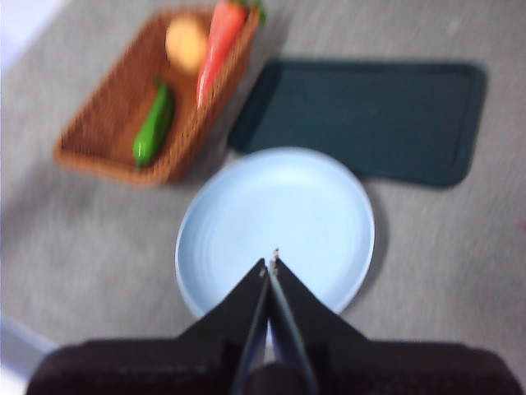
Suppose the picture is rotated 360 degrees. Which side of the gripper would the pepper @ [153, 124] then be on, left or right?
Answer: left
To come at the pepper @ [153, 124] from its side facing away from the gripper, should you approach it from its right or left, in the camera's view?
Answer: left
